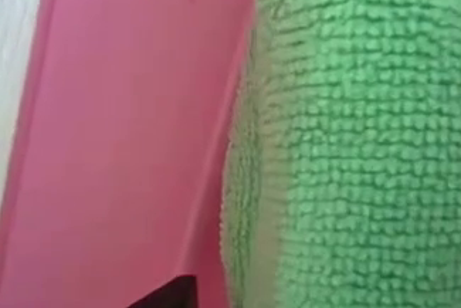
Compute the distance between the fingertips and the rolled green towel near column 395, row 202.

about 0.053m

